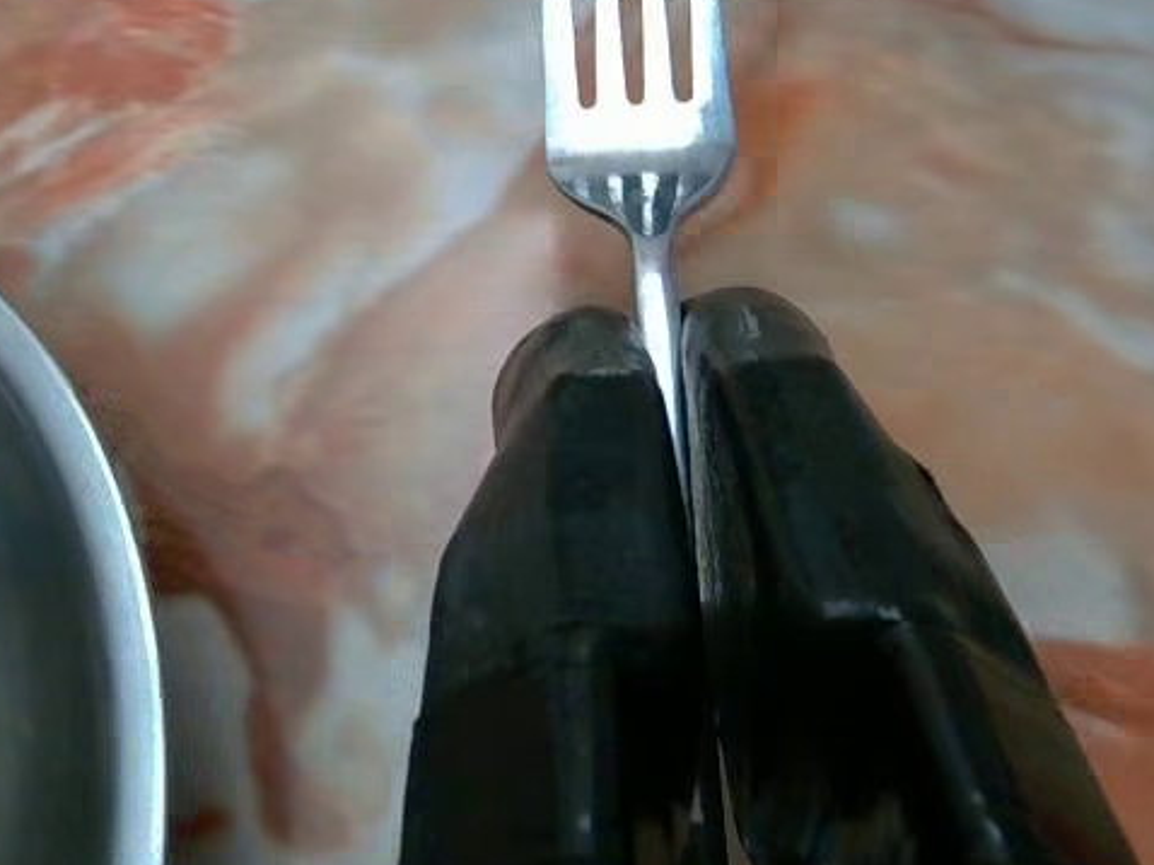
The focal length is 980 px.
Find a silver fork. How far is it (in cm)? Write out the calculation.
Location: (638, 163)
Edges: (550, 164), (735, 146)
Apparent span = sqrt((735 - 550)**2 + (164 - 146)**2) = 186 px
Real span ~ 2.4 cm
Depth = focal length * real span / apparent span = 980 * 2.4 / 186 = 12.6 cm
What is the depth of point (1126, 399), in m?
0.151
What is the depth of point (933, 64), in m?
0.193
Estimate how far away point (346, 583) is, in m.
0.133
